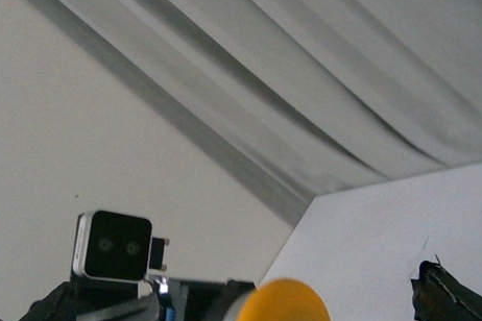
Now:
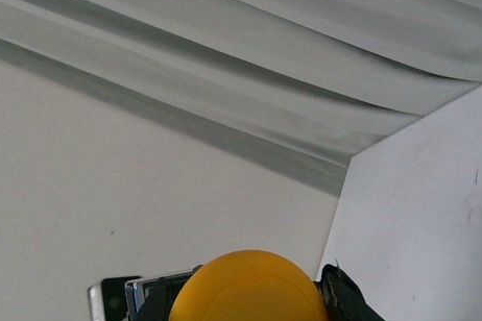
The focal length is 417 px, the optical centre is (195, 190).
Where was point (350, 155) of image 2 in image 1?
[314, 194]
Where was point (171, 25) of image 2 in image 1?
[204, 22]
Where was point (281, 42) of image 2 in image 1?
[297, 73]
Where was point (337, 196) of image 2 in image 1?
[292, 227]
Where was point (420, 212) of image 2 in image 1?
[367, 261]
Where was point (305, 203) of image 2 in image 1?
[262, 225]
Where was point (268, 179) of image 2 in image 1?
[236, 193]
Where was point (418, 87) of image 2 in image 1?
[398, 152]
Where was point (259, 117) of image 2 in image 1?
[247, 133]
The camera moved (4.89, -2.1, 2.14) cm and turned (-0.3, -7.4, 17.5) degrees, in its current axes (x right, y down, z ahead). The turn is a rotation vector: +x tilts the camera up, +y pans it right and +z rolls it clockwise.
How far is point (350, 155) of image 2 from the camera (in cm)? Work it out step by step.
In image 1: (314, 194)
Lens distortion: small
Without the rotation = (314, 194) rotated by (0.3, 7.4, -17.5) degrees = (369, 146)
Shift in x = 369 − 350 = 19 px
Pixels from centre = 369 − 195 = 174 px
Depth = (focal length × move right − pixels from centre × move ahead) ÷ shift = (417 × 4.89 − 174 × 2.14) ÷ 19 = (2039.13 − 372.36) ÷ 19 = 1666.77 ÷ 19 = 87.7 cm
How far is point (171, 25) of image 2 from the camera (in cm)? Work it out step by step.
In image 1: (204, 22)
Lens distortion: small
Without the rotation = (204, 22) rotated by (0.3, 7.4, -17.5) degrees = (206, 16)
Shift in x = 206 − 171 = 35 px
Pixels from centre = 206 − 195 = 11 px
Depth = (focal length × move right − pixels from centre × move ahead) ÷ shift = (417 × 4.89 − 11 × 2.14) ÷ 35 = (2039.13 − 23.54) ÷ 35 = 2015.59 ÷ 35 = 57.6 cm
